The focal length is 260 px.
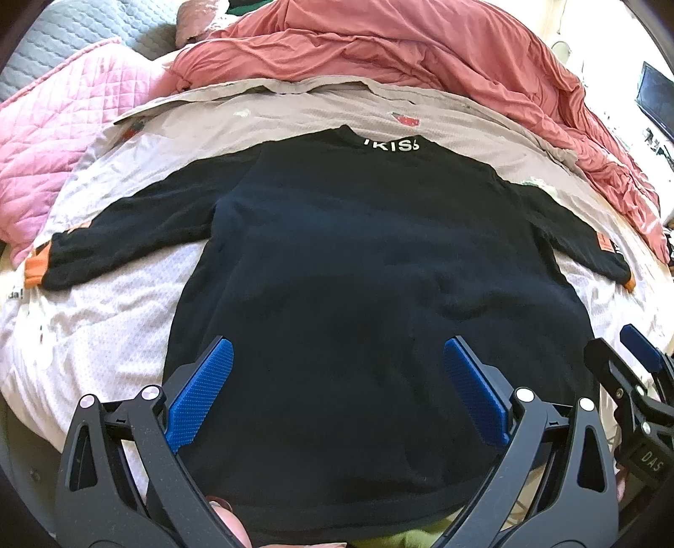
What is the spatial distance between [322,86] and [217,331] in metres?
0.55

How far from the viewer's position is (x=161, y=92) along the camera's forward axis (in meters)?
0.46

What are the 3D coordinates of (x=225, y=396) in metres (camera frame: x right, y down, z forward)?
(-0.074, 0.085, 0.148)

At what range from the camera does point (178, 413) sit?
0.204 ft

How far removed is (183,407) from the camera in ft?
0.22

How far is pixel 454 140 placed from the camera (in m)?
0.41

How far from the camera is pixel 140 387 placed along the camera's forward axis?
0.14m

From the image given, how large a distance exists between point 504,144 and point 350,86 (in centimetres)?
37.1

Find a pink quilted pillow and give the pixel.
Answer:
(50, 139)

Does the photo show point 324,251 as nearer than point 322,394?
No

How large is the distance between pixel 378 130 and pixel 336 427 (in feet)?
1.40

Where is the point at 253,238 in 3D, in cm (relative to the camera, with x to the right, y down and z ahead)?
(-7.3, -2.7, 22.2)

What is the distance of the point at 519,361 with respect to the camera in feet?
0.57

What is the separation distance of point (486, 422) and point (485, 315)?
15.7cm

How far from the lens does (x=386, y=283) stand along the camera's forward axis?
0.21 metres

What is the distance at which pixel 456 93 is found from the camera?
1.704 ft

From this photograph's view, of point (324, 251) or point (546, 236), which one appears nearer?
point (324, 251)

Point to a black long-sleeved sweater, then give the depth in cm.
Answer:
(370, 253), 22.9 cm

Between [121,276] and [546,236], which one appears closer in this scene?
[121,276]
